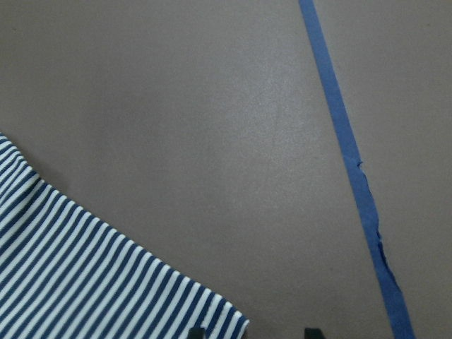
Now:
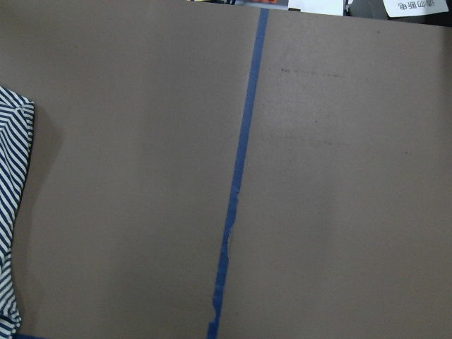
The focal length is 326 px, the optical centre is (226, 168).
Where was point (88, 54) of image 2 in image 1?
[38, 35]
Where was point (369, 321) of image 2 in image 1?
out of view
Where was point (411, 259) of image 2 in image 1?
out of view
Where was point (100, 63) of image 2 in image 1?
[60, 43]
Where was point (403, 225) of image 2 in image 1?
out of view
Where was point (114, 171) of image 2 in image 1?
[126, 196]
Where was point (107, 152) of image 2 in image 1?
[104, 167]
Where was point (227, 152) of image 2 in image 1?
[308, 108]
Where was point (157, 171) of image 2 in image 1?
[201, 172]
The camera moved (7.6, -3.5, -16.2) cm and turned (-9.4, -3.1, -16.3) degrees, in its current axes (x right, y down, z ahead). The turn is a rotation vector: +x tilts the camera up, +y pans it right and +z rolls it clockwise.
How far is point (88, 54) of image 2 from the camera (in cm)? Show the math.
In image 1: (38, 35)
Lens distortion: small
With the camera's turn undone = (38, 35) rotated by (9.4, 3.1, 16.3) degrees = (99, -78)
Disparity in y = -78 - 54 = -132 px
Pixels from centre = -78 - 168 = -246 px
Depth = (focal length × move down - pixels from centre × move ahead) / disparity = (326 × (-3.5) - (-246) × (-16.2)) / (-132) = (-1141 - 3985.2) / (-132) = -5126.2 / (-132) = 38.8 cm
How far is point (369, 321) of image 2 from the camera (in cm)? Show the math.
In image 1: out of view, so can't triangulate
Depth by eye ≈ 31.7 cm
